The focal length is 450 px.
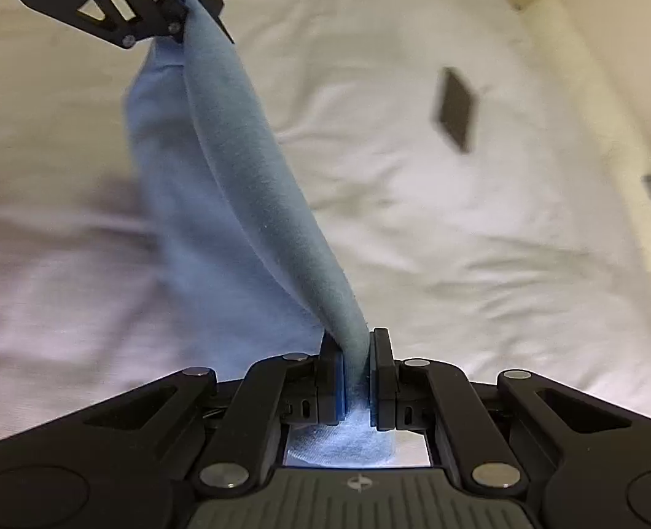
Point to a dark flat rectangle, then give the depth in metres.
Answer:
(456,110), 0.644 metres

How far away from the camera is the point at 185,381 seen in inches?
3.51

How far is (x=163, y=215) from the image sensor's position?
236 mm

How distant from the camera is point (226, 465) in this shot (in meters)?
0.062

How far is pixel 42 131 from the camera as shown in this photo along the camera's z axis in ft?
1.073

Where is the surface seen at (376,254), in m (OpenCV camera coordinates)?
(0.056, -0.011, 0.509)

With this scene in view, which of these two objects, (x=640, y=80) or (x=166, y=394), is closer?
(x=166, y=394)

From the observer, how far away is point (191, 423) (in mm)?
76

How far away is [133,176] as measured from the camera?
0.362 meters

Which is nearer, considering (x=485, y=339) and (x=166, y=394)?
(x=166, y=394)

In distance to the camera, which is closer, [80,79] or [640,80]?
[80,79]

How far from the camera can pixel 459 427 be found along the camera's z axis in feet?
0.229

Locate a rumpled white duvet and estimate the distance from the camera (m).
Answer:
(427, 24), 0.705 m

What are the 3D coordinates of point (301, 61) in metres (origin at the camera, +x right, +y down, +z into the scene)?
(-0.037, -0.275, 0.587)

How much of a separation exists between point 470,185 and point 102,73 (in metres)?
0.495

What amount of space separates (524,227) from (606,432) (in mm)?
682

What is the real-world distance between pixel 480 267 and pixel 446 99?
0.254 meters

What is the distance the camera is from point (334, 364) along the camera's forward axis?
0.355 ft

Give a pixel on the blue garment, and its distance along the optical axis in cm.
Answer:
(243,165), 14.0 cm

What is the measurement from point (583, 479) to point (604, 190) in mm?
1002
